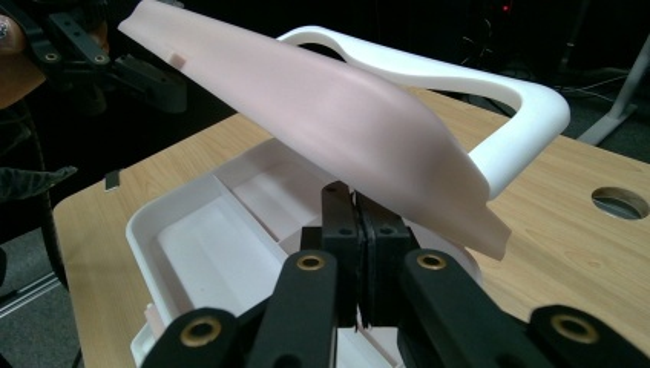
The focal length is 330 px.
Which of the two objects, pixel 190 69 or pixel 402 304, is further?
pixel 190 69

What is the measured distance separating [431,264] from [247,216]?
0.200 metres

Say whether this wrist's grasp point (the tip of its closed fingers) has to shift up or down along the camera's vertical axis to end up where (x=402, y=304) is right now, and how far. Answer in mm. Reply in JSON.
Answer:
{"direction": "down", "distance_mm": 20}

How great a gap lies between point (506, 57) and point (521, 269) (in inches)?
74.43

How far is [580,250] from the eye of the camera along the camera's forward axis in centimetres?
32.3

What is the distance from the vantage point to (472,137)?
0.474 m

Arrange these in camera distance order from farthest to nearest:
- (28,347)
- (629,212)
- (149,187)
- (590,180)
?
(28,347)
(149,187)
(590,180)
(629,212)

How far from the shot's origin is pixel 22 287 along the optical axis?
1.226 metres

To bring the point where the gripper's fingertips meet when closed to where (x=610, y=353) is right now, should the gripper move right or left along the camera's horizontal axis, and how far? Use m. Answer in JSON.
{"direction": "right", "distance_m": 0.033}

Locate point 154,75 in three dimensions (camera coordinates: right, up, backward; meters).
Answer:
(-0.101, 0.065, -0.197)

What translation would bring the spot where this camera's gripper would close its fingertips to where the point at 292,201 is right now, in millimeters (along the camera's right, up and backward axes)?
(-36, -6, -168)

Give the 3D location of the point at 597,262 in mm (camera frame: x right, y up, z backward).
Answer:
(258, -74, -312)

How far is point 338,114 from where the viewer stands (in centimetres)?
8.1

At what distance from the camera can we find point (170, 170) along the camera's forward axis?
522mm

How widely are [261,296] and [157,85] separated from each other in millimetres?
147

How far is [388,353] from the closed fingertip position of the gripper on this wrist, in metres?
0.105

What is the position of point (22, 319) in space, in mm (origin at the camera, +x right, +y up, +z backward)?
(-1035, -463, -1137)

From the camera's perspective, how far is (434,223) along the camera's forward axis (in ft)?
0.295

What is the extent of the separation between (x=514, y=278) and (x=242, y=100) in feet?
1.031

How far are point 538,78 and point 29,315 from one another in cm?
246.1

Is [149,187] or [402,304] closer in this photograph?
[402,304]

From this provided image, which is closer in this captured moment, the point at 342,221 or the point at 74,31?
the point at 342,221

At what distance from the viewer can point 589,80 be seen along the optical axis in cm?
169.3

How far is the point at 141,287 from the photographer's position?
1.198 ft

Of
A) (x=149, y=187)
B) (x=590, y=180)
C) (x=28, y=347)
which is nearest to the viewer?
(x=590, y=180)

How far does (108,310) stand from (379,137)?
391mm

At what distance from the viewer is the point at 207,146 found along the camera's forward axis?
55.9cm
